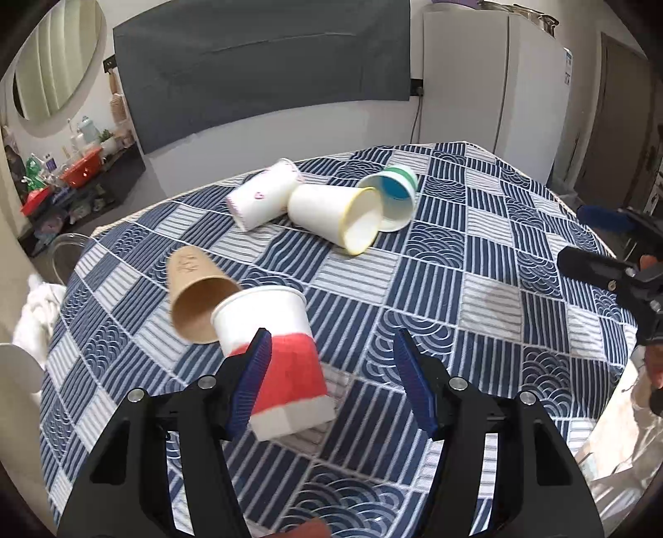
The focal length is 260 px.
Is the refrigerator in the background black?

No, the refrigerator in the background is white.

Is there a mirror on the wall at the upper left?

Yes, there is.

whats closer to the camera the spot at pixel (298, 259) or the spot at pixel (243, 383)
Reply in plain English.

Of the spot at pixel (298, 259) and the spot at pixel (243, 383), nearest the camera position is the spot at pixel (243, 383).

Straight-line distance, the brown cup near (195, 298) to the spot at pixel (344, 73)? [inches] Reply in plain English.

The segment joining the brown cup near (195, 298) and the spot at pixel (344, 73) has a length of 38.9 in.

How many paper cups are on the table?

Five cups

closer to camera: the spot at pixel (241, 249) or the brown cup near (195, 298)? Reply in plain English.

Between the spot at pixel (241, 249) and the brown cup near (195, 298), the one closer to the camera is the brown cup near (195, 298).

